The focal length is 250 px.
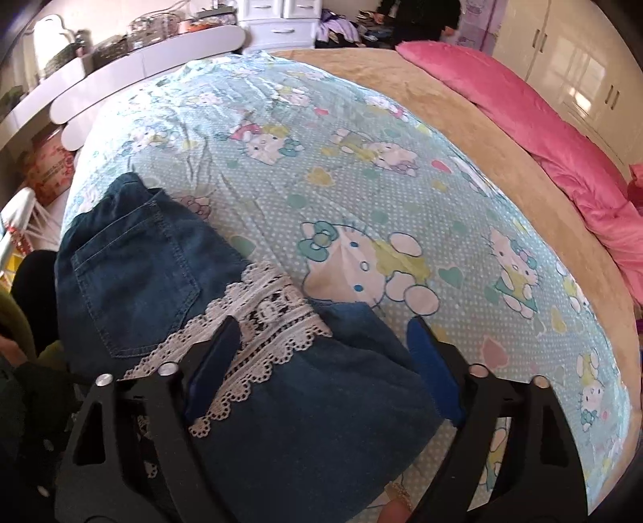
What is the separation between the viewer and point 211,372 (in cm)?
7.8

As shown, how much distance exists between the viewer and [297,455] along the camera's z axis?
0.120 m

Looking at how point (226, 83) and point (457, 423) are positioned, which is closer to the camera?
point (457, 423)

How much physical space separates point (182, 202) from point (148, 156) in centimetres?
14.0

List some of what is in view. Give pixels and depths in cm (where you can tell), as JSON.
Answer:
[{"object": "tan cover", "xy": [422, 85], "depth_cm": 58.9}, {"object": "Hello Kitty bedsheet", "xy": [362, 169], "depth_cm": 28.9}, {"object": "pink blanket", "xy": [543, 133]}]

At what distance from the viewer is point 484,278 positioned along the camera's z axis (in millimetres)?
217

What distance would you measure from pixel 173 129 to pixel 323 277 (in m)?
0.361

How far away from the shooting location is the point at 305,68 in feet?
1.695

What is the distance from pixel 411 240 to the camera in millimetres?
233

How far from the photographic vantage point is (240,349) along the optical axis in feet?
0.502

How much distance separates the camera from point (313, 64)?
0.562m

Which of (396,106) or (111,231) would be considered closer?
(111,231)

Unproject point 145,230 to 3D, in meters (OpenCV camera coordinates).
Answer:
(-0.153, -0.023, 0.176)

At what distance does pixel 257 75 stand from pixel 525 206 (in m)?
0.638

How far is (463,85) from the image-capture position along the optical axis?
0.600 meters

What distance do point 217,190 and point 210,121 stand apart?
0.184 meters

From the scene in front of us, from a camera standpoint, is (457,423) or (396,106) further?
(396,106)

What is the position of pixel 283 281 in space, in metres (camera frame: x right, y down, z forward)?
(-0.027, 0.018, 0.176)
